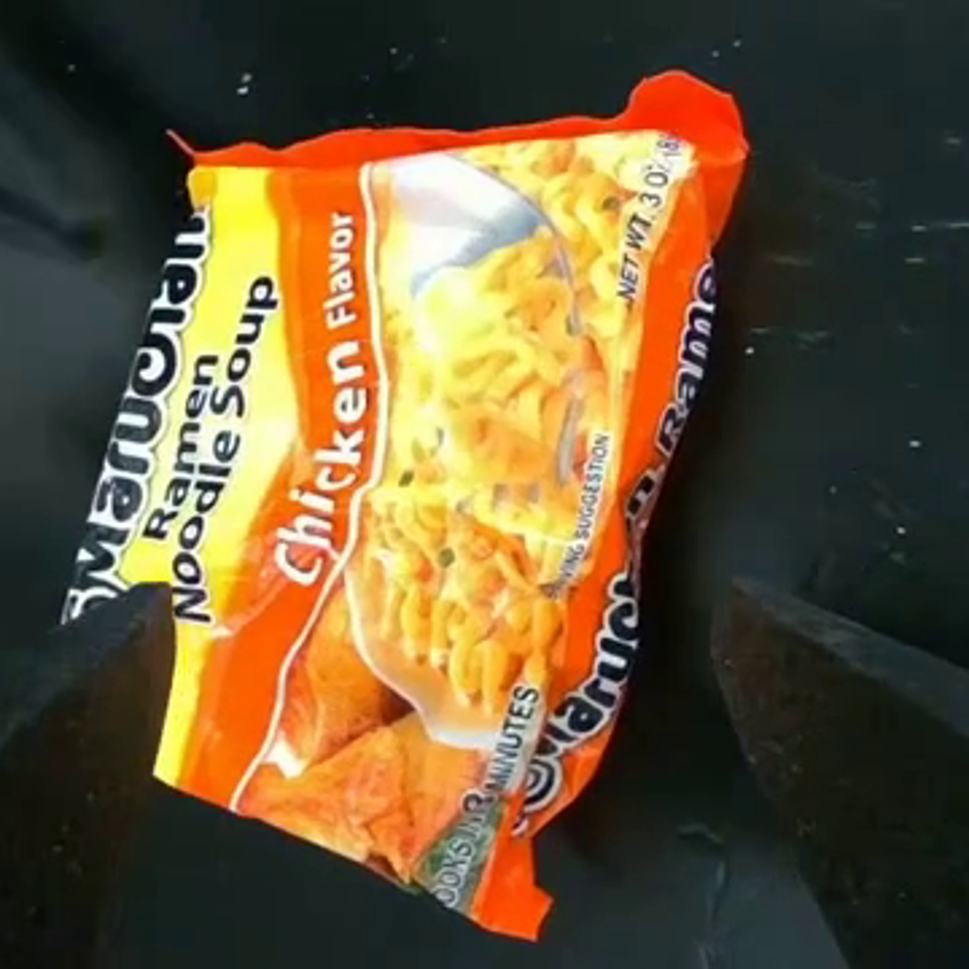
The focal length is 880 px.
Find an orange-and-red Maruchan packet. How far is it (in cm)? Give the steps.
Location: (421, 362)
Edges: (288, 829), (496, 130)
Span in the image = sqrt((496 - 288)**2 + (829 - 130)**2) = 729 px
Real span ~ 11.8 cm
Distance from the camera = focal length * real span / span in the image = 880 * 11.8 / 729 = 14.2 cm
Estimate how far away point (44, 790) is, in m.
0.073
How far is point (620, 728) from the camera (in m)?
0.151
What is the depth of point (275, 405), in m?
0.155
